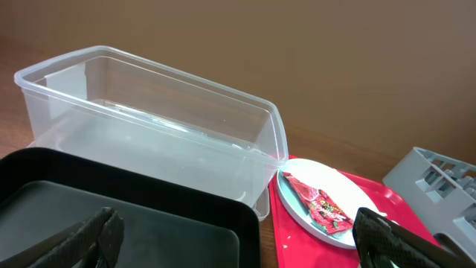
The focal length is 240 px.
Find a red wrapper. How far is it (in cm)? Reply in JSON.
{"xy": [335, 222], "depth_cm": 33.0}
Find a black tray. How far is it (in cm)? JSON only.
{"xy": [192, 229], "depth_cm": 28.1}
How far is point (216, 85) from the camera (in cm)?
41.8
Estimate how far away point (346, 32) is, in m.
0.54
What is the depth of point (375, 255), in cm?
8.1
